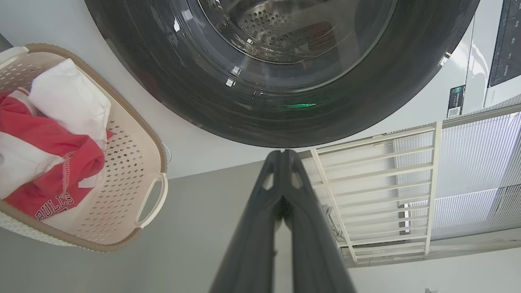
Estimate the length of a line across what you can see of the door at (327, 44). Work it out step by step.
Physical size ≈ 49.6 cm
Edges: (108, 44), (457, 44)
Size in pixels = 457 - 108 = 349 px
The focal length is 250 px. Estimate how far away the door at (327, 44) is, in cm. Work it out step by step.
Depth = focal length × physical size / size in pixels = 250 × 49.6 / 349 = 35.5 cm
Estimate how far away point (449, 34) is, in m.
0.322
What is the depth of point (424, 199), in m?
2.210
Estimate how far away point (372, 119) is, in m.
0.397
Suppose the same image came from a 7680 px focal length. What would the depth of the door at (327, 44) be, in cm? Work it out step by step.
Depth = focal length × physical size / size in pixels = 7680 × 49.6 / 349 = 1091.5 cm
